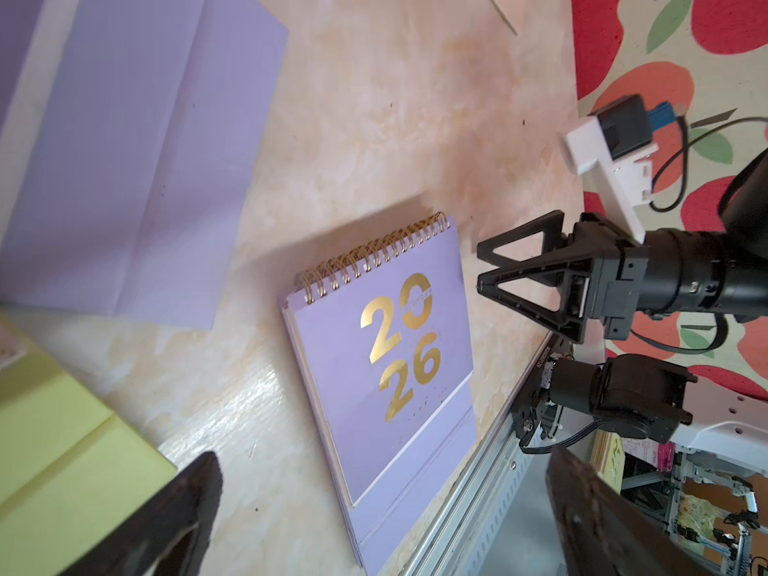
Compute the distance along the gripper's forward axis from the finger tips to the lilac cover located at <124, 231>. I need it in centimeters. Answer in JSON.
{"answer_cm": 6.5}

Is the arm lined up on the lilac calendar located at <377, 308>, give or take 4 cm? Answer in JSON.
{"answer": true}

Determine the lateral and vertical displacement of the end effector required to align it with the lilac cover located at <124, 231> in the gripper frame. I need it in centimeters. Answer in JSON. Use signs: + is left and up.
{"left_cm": 10.5, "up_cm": 4.6}

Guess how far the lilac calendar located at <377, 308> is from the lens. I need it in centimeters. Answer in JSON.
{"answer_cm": 20.0}

